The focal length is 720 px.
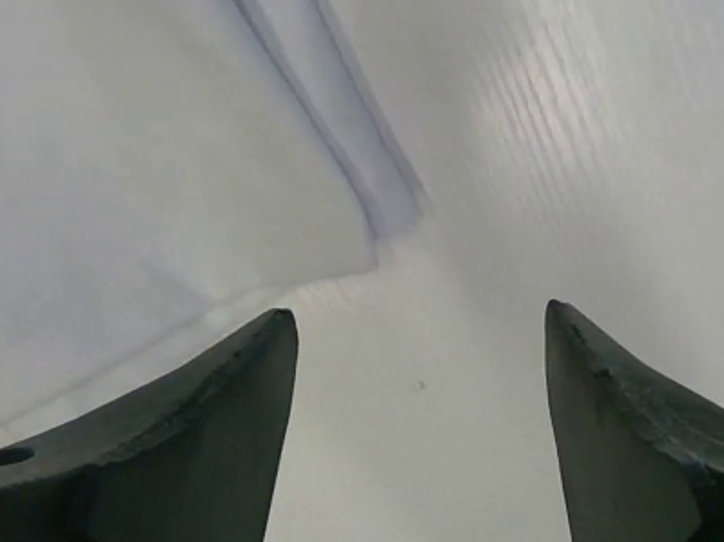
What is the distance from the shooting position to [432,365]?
240mm

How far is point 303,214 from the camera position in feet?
0.718

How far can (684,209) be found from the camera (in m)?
0.210

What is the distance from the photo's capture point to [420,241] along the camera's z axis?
0.220 m

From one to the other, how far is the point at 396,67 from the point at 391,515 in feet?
0.538

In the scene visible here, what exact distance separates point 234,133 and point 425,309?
0.080 m

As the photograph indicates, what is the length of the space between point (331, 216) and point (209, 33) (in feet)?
0.203

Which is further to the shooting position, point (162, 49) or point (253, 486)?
point (162, 49)

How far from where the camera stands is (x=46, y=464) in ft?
0.249

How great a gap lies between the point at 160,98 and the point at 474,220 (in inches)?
3.81

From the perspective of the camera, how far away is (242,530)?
0.114 m

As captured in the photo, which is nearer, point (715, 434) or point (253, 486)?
point (715, 434)

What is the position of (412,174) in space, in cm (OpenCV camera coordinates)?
(1.5, -2.8, 21.1)

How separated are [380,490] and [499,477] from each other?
44mm

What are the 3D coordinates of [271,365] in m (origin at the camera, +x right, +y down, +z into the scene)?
(-0.016, 0.016, 0.129)

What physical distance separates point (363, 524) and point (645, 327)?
0.127 m

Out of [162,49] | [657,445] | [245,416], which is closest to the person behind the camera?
[657,445]

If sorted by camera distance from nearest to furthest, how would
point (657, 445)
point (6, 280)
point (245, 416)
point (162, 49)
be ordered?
1. point (657, 445)
2. point (245, 416)
3. point (162, 49)
4. point (6, 280)

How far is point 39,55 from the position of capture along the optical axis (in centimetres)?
20.3

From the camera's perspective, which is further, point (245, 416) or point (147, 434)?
point (245, 416)

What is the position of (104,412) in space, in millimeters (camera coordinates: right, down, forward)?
(-32, 18, 96)

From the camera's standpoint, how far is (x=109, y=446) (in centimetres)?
8.2

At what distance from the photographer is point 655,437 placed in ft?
0.253
